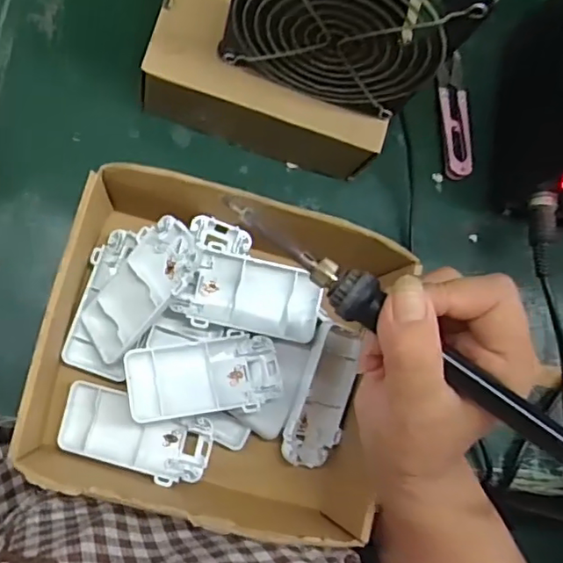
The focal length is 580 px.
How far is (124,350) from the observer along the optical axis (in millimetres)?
342

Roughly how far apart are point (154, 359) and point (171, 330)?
0.99 inches

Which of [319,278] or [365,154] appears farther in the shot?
[365,154]

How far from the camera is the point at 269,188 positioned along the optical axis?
429 millimetres

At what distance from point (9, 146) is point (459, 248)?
33.8cm

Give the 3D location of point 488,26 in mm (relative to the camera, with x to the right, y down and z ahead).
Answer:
(164, -206, 513)

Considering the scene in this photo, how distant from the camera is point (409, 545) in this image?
0.34 m

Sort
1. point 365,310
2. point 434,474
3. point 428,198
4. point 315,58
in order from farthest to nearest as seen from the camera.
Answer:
point 428,198
point 315,58
point 434,474
point 365,310

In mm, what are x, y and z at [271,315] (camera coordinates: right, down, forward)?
(-8, 22, 372)

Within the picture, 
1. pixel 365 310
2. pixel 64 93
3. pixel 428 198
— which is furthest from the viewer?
pixel 428 198

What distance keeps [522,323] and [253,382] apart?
167mm

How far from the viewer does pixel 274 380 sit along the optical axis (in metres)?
0.37

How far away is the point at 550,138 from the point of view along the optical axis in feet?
1.38

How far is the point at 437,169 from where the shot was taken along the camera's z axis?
46.7cm

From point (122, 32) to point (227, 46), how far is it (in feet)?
0.32

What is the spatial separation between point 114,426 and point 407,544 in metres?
0.19

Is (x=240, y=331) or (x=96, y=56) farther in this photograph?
(x=96, y=56)

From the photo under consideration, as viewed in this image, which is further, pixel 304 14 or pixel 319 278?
pixel 304 14

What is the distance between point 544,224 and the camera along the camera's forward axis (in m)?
0.43

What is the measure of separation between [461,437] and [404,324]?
70 millimetres

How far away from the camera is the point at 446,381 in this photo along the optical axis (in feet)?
0.86

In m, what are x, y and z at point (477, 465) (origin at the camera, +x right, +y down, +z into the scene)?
(0.135, 0.132, 0.431)

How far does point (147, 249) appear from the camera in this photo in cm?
35.5
